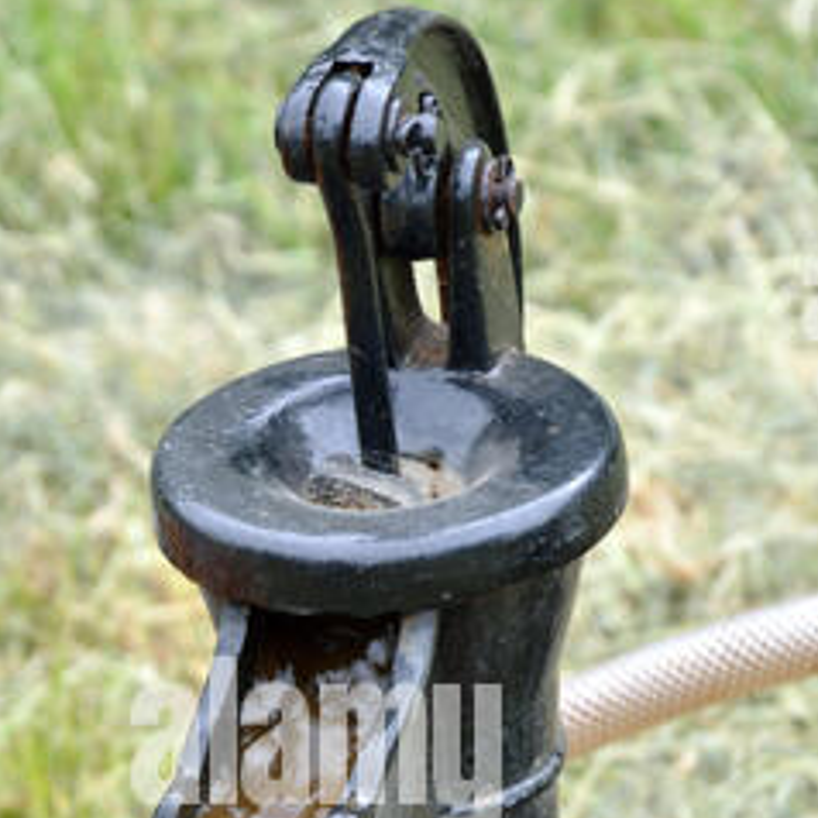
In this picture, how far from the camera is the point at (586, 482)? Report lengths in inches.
42.0 in.

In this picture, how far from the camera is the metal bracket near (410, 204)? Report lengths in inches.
42.8 in.

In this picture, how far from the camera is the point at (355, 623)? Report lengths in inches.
42.3 in.

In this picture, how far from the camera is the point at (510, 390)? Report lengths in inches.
43.8 in.

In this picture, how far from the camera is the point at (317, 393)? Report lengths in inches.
44.7 in.

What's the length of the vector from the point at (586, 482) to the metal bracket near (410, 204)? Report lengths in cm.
9.4 cm.

